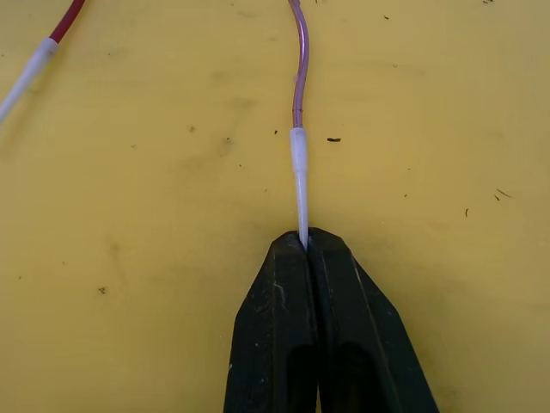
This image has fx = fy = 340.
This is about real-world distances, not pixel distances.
point-to-point distance point (124, 335)–point (114, 12): 11.4 centimeters
point (114, 12)/point (273, 195) closer to camera: Point (273, 195)
point (124, 335) z distance from camera: 8.7 centimeters
camera-to-point (222, 252) distance: 9.6 centimeters
